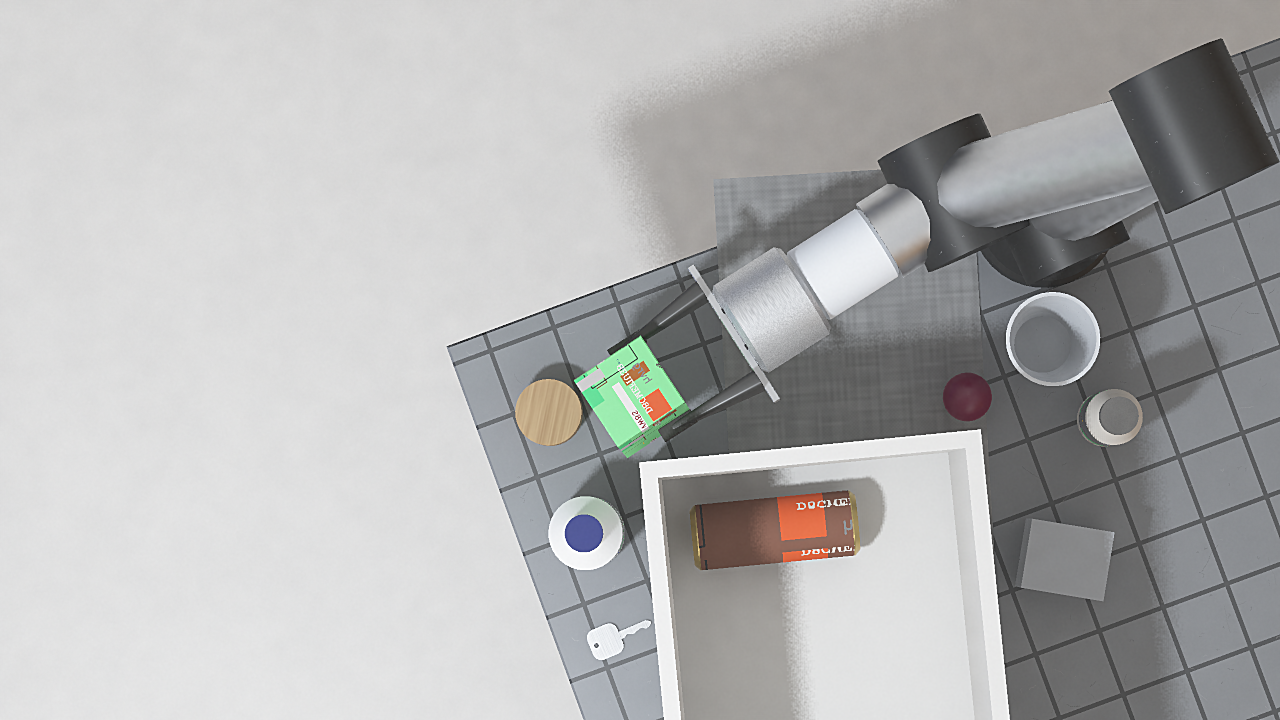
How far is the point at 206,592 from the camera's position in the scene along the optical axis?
3707 mm

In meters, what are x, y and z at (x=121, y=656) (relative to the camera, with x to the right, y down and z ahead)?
(-0.506, 0.289, 3.706)

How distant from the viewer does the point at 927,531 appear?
121.72 inches

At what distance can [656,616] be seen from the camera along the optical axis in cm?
287.7

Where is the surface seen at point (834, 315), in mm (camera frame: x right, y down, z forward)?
(153, -35, 2983)

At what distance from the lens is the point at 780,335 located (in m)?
2.96

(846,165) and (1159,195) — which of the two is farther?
(846,165)

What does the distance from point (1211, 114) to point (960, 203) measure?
31.0 centimetres

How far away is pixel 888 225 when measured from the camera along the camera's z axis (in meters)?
2.96

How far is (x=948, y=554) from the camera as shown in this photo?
10.140 feet

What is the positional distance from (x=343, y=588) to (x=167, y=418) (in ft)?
0.79

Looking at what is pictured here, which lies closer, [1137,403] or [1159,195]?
[1159,195]

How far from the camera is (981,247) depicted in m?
2.97

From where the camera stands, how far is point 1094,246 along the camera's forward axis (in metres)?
2.96

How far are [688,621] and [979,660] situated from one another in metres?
0.27

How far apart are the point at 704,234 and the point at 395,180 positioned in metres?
0.31

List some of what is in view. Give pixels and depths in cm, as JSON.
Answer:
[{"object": "cup", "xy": [1053, 339], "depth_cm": 309.7}, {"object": "key", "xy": [610, 639], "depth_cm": 309.5}]

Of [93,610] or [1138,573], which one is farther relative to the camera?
[93,610]
